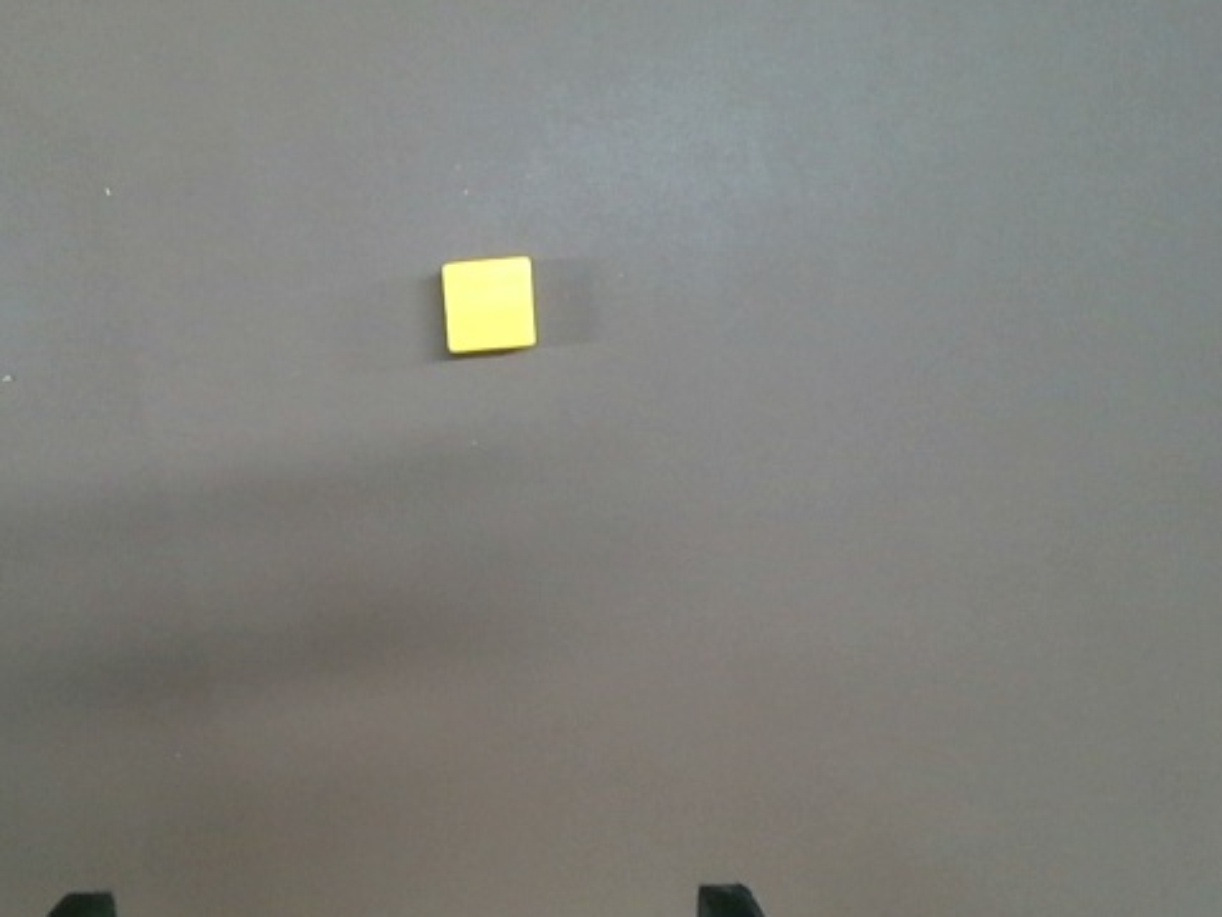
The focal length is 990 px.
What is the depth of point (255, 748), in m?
0.68
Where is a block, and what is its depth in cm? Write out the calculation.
Location: (494, 288)
Endpoints: (486, 259), (493, 352)
Apparent span = √((493 - 486)² + (352 - 259)²) = 93 px
Real span ≈ 5.3 cm
Distance = focal length · real span / apparent span = 990 · 5.3 / 93 = 56.4 cm
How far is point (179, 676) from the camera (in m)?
0.67
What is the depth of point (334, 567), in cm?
64.7
